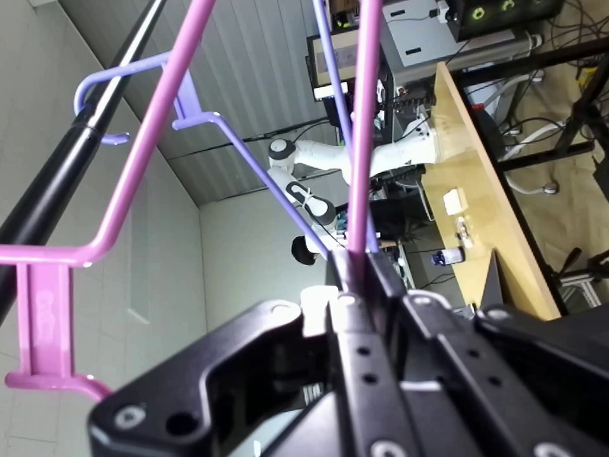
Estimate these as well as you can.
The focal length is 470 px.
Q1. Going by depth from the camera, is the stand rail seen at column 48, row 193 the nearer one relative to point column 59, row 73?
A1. yes

